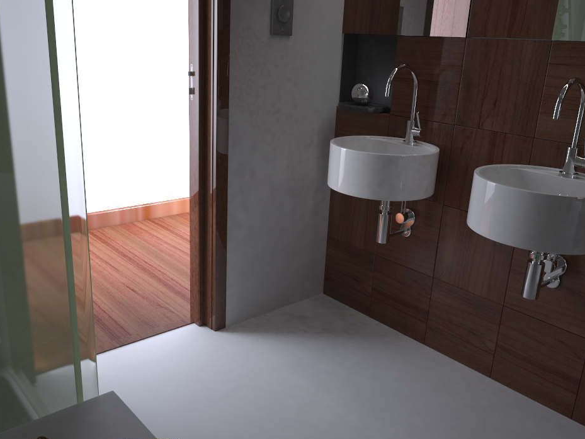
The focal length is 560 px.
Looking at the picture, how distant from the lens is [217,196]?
2.27 metres

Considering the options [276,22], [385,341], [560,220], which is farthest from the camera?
[385,341]

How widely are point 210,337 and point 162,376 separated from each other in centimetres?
34

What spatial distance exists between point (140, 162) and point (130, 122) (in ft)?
0.92

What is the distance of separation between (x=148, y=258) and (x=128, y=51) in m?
1.32

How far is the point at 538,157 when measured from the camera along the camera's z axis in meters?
1.92

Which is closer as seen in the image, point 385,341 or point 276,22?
point 276,22

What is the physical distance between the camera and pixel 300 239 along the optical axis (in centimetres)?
266

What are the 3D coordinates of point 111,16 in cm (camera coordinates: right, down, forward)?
(-109, -122, 336)

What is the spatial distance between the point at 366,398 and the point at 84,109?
244cm

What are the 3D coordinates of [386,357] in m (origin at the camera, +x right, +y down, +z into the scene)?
(0.39, 0.57, 2.32)

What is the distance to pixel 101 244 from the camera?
11.0 feet

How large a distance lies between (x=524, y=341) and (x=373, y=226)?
80 centimetres

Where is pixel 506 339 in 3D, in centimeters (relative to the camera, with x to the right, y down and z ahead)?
(81, 45, 212)

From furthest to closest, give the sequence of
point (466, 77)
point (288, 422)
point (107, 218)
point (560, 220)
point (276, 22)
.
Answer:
1. point (107, 218)
2. point (276, 22)
3. point (466, 77)
4. point (288, 422)
5. point (560, 220)

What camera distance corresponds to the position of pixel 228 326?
250cm

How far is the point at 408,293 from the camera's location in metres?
2.45

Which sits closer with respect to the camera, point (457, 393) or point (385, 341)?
point (457, 393)

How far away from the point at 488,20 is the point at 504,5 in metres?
0.07

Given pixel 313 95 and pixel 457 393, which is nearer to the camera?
pixel 457 393

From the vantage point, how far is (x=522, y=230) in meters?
1.57

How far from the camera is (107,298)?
2.69 meters

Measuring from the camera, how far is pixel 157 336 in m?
2.38
